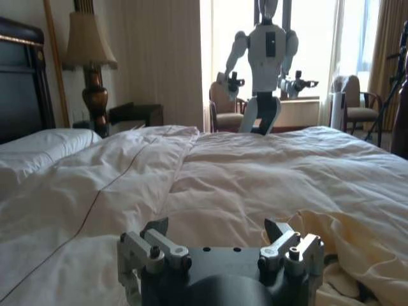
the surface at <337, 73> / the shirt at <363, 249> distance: 4.51 m
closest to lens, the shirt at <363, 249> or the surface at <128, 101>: The shirt at <363, 249>
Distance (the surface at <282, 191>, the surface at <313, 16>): 4.47 m
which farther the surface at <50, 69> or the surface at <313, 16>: The surface at <313, 16>
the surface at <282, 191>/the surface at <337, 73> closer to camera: The surface at <282, 191>
